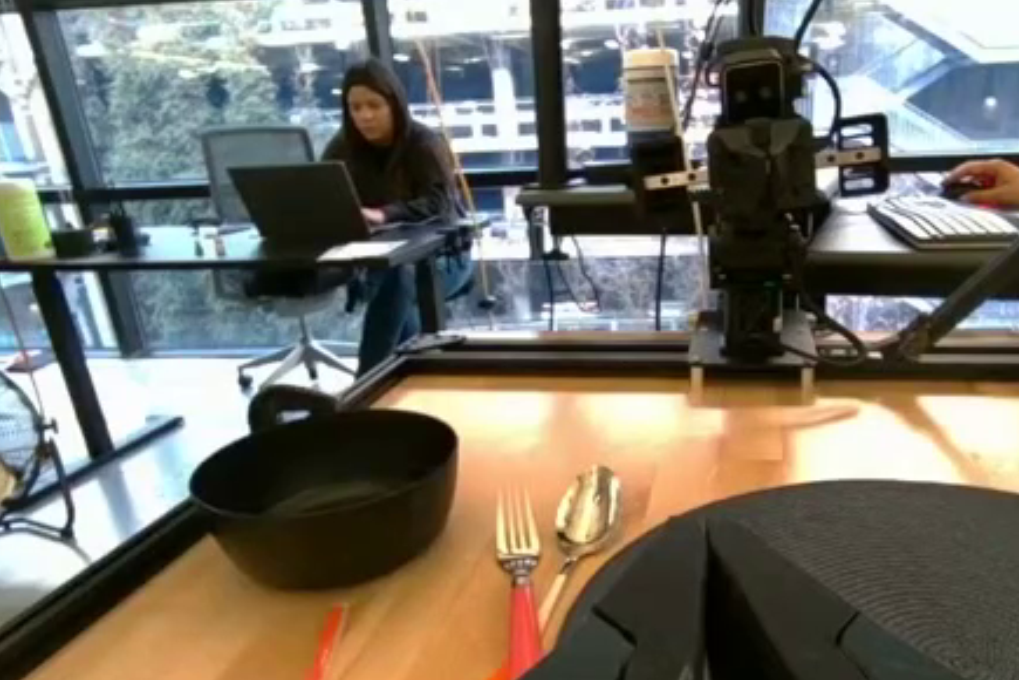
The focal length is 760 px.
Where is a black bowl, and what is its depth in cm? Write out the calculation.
Location: (324, 521)
Edges: (214, 530), (455, 470)
Size in pixels = √((455 − 214)² + (530 − 470)²) = 248 px
Actual size ≈ 13.9 cm
Distance = focal length × actual size / size in pixels = 760 × 13.9 / 248 = 42.6 cm
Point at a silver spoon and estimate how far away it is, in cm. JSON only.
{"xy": [591, 500], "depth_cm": 50.3}
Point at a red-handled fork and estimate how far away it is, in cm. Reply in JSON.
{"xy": [516, 542], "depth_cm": 48.1}
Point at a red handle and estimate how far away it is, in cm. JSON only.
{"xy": [523, 603], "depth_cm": 41.8}
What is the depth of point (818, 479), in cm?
56.0
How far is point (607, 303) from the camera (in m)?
2.846
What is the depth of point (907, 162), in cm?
302.4
